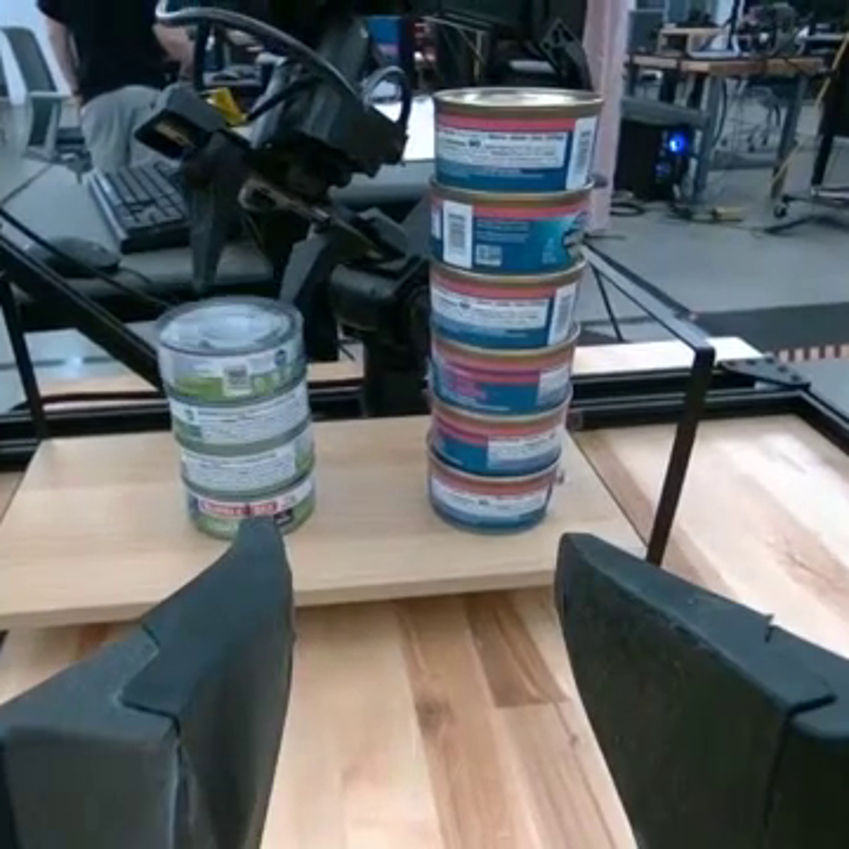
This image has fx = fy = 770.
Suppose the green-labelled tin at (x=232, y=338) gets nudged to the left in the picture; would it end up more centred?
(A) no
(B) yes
A
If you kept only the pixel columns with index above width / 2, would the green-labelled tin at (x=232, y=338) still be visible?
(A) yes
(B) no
B
